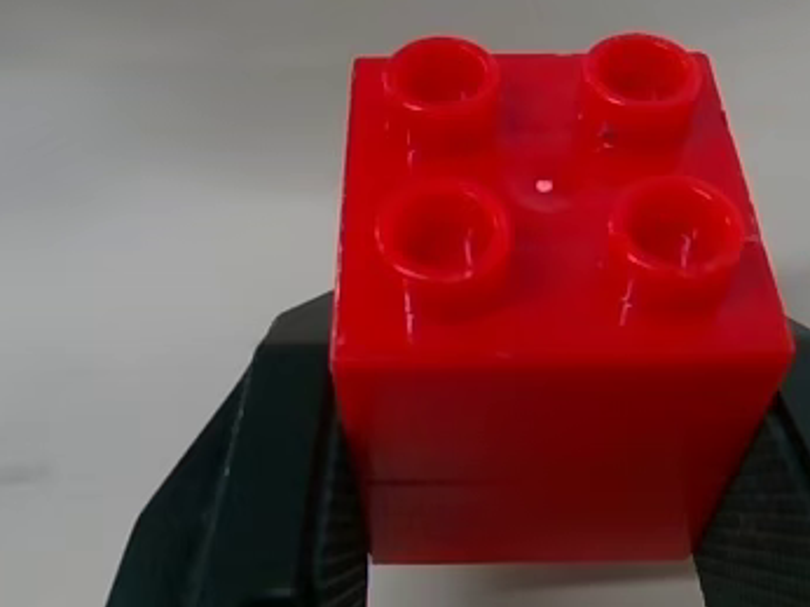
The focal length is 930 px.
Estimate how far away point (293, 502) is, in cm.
6.1
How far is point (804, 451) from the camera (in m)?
0.066
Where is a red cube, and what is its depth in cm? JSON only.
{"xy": [563, 348], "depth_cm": 6.4}
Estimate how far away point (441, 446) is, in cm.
7.1
